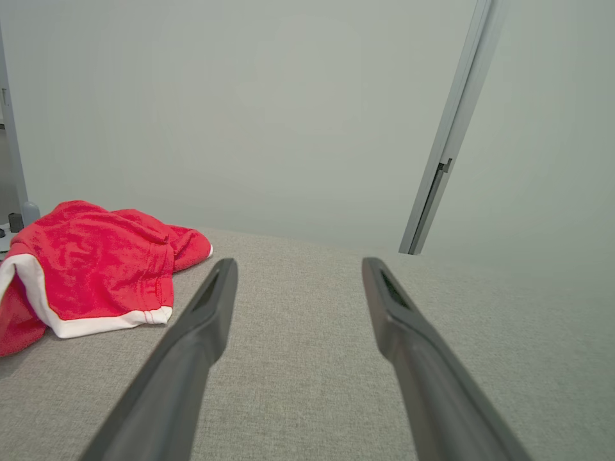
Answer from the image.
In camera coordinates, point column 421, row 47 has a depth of 68 cm.
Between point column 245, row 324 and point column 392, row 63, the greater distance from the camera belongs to point column 392, row 63.
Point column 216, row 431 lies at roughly 20 cm from the camera.
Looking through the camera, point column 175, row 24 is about 65 cm away.
